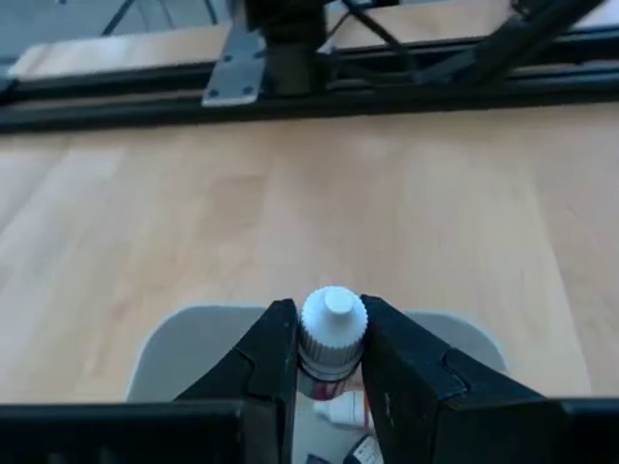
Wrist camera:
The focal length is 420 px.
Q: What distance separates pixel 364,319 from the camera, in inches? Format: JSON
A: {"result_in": 3.6}
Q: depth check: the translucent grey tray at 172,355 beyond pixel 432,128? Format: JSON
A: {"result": false}
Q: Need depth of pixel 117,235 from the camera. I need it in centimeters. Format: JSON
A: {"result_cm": 31.0}
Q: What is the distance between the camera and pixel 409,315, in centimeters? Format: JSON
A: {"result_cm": 15.6}
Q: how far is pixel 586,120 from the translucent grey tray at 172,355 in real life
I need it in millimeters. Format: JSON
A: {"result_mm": 322}
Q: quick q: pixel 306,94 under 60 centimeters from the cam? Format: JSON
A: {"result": true}
